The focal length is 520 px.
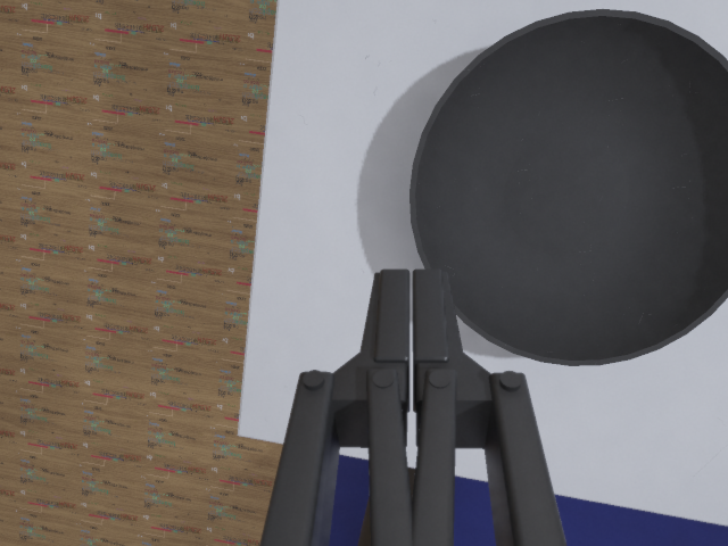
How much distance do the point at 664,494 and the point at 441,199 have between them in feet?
0.757

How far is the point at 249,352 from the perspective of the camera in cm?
33.6

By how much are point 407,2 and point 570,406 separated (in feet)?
0.833

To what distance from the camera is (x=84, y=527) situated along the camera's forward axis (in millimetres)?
1357

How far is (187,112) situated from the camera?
112.3 cm

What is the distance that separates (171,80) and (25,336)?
0.706 meters

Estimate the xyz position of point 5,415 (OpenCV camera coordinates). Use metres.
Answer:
(-0.885, 0.353, 1.330)

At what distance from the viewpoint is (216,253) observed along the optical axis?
1.170 m

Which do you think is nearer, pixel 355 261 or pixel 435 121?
pixel 435 121

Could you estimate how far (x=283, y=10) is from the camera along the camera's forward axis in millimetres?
295

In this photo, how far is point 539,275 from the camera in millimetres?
295

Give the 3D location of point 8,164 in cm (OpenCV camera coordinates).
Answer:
(-79.5, -24.4, 120.6)

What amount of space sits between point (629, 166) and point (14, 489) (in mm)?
1620

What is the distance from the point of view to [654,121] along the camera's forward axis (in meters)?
0.266

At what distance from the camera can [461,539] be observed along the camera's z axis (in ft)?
2.464

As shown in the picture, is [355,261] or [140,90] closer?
[355,261]

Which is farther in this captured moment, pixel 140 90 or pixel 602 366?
pixel 140 90
